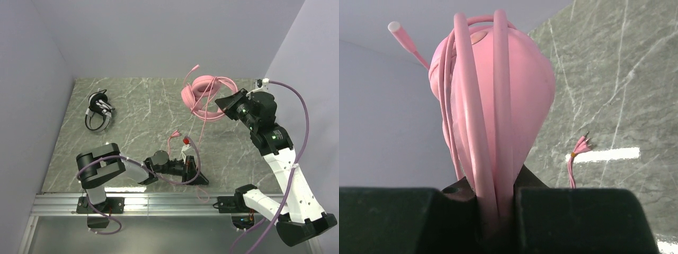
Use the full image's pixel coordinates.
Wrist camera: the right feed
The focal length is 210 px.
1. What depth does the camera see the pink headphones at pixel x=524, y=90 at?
Maybe 87 millimeters.
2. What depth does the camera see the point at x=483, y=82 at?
Maybe 80 millimeters.
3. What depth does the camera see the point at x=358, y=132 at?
Maybe 722 millimeters.
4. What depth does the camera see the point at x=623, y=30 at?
Maybe 455 millimeters.
